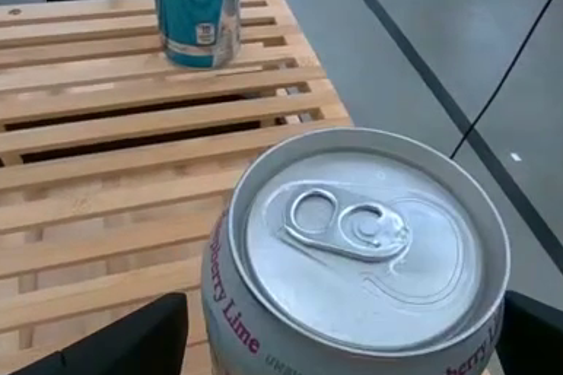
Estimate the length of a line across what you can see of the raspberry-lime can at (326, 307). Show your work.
Real size: about 5.4 cm
Edges: (203, 307), (502, 307)
Size in pixels = 502 - 203 = 299 px
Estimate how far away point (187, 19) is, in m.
0.283
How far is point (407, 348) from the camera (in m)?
0.075
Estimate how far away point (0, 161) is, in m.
0.260
